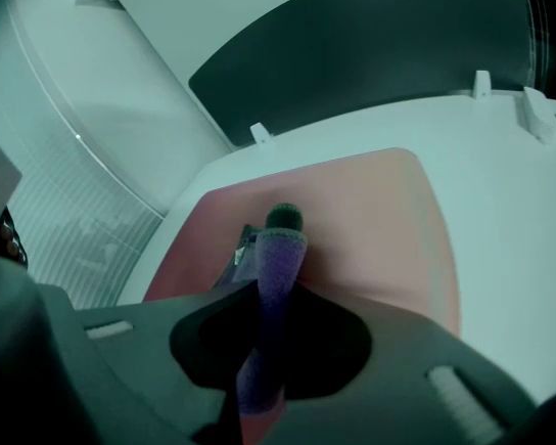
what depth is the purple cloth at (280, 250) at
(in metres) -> 0.093
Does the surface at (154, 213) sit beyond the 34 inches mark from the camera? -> No
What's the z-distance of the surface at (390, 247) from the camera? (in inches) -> 4.7
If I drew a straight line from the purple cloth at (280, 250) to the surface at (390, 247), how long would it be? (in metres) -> 0.102
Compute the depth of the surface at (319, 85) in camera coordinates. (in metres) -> 0.243
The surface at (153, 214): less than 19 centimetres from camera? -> No
